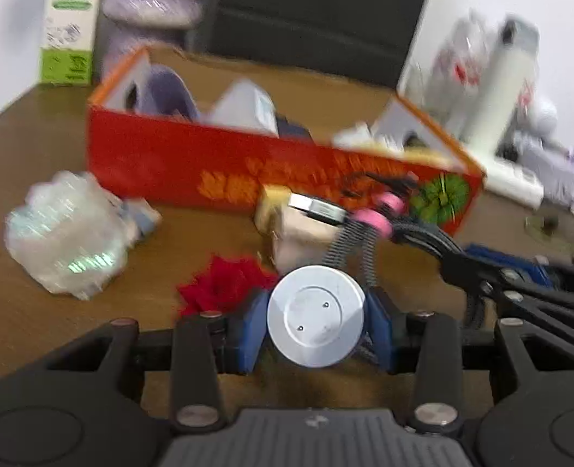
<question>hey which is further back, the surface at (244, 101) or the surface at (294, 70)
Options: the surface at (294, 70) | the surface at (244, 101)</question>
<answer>the surface at (294, 70)</answer>
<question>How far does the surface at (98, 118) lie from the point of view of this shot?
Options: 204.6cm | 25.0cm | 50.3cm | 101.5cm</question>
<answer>25.0cm</answer>
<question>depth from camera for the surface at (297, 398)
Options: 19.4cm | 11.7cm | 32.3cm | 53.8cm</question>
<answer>19.4cm</answer>
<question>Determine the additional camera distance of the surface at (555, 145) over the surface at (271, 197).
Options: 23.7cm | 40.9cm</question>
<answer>40.9cm</answer>
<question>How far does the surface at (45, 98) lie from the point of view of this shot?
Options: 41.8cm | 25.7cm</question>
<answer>41.8cm</answer>
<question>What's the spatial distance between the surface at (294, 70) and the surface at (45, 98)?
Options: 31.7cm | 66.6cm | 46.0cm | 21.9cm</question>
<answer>31.7cm</answer>
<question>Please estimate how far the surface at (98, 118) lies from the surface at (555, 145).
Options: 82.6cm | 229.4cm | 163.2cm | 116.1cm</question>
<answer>82.6cm</answer>
